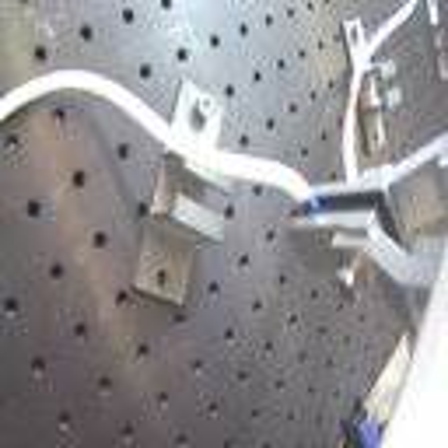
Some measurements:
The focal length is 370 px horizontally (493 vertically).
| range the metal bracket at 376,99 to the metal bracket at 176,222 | 21.7 centimetres. |
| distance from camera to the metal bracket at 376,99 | 29.7 centimetres. |
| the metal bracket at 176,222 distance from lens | 16.8 centimetres. |
